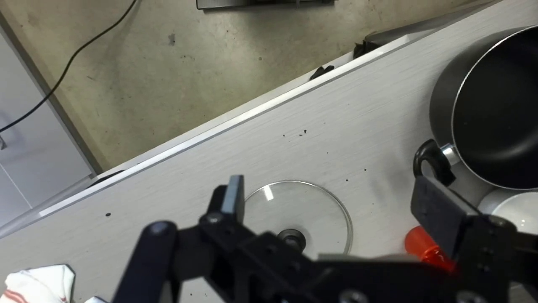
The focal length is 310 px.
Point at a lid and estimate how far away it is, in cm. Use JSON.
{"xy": [303, 216], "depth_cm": 63.4}
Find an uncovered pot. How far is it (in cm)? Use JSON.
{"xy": [495, 113], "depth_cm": 55.4}
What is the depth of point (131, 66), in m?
1.519
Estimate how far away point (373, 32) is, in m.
1.396
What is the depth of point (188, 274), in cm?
11.2
